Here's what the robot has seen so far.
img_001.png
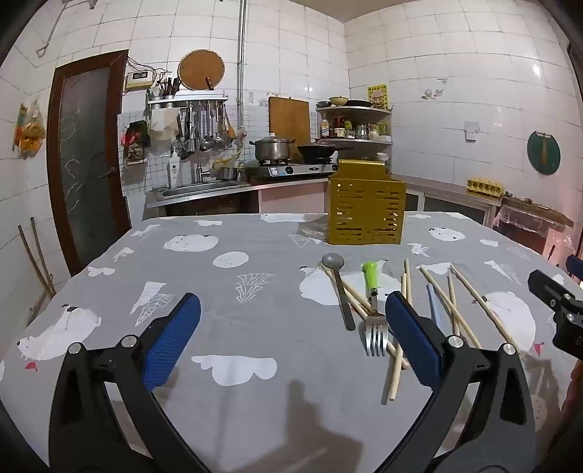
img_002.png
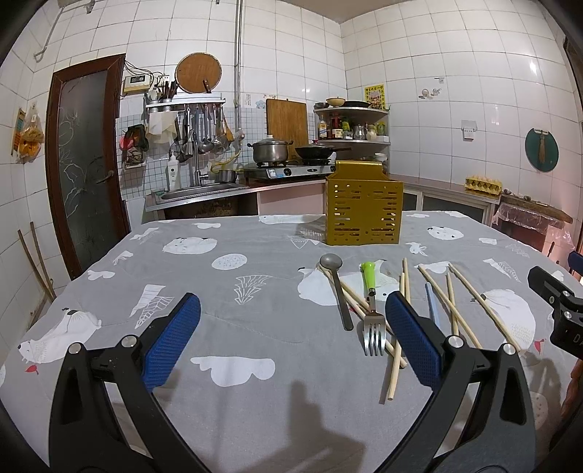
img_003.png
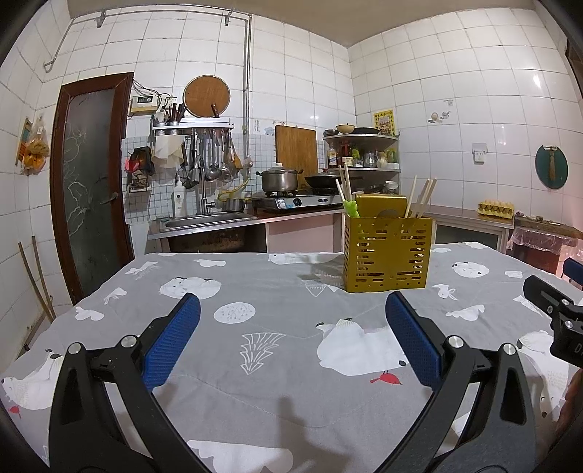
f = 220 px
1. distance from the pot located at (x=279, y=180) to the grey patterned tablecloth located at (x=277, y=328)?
~123.5 centimetres
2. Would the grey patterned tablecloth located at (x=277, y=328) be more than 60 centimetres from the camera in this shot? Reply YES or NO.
NO.
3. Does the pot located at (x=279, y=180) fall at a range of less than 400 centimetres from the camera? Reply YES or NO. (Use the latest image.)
YES.
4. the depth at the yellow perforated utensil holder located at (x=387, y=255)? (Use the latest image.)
34.9 centimetres from the camera.
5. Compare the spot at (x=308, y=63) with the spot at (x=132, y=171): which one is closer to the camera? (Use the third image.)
The spot at (x=132, y=171) is closer to the camera.
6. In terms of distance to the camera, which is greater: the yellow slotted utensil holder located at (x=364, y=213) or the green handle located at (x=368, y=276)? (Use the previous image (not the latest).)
The yellow slotted utensil holder sits farther back.
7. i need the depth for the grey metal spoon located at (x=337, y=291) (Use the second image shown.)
Close to 28.2 centimetres.
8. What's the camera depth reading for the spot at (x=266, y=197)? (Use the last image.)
Approximately 145.3 centimetres.
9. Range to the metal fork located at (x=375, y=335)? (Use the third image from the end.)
I'd estimate 19.9 centimetres.
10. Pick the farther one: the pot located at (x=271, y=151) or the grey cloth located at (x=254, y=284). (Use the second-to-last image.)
The pot is farther.
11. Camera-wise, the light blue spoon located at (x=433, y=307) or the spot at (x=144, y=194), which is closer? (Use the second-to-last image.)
That would be the light blue spoon located at (x=433, y=307).
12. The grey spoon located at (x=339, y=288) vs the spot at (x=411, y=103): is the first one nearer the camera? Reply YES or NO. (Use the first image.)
YES.
